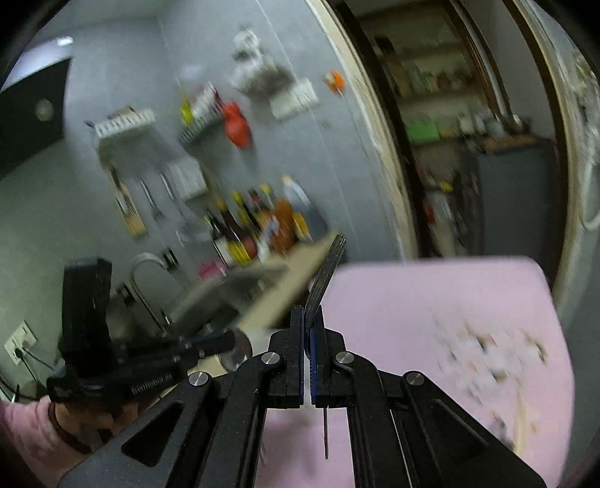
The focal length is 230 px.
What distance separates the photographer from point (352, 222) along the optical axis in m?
0.809

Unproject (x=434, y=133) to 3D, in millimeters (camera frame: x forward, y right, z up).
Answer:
(1339, 996, 894)

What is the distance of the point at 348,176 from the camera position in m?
0.727

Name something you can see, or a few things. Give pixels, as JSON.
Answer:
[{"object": "steel fork", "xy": [330, 270]}]

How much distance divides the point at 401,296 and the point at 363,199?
1.380 feet

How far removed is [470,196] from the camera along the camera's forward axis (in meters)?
1.035

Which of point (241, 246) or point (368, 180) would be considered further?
point (241, 246)

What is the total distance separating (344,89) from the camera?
56.6 centimetres

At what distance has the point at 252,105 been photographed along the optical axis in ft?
2.401

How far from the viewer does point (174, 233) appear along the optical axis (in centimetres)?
85.2

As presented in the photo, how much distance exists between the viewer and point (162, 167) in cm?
80.2

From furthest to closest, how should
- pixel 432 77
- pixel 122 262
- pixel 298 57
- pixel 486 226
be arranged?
pixel 432 77 → pixel 486 226 → pixel 122 262 → pixel 298 57

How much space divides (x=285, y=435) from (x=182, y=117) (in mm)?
1114

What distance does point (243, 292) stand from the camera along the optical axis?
0.790m

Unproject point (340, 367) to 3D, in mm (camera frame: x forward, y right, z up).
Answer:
(77, 14, -42)

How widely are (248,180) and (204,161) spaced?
0.856 feet

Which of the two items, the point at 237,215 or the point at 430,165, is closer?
the point at 237,215

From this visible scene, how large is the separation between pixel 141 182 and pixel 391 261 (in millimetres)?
1025
